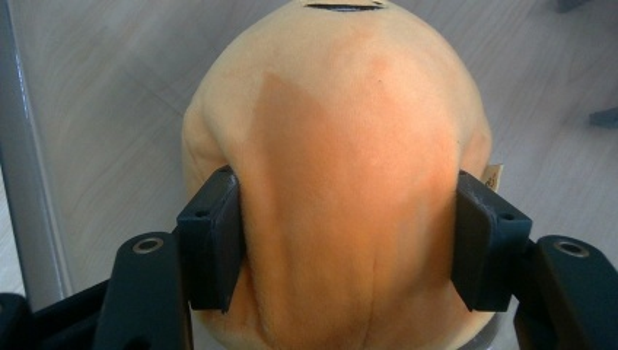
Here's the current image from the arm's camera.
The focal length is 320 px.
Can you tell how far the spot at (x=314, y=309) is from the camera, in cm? 8.8
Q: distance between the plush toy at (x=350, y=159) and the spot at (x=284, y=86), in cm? 2.8
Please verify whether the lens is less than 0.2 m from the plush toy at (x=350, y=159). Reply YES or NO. YES
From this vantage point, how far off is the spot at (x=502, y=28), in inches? 8.3
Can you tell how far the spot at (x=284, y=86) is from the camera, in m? 0.089
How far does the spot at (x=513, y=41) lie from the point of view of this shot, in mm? 209
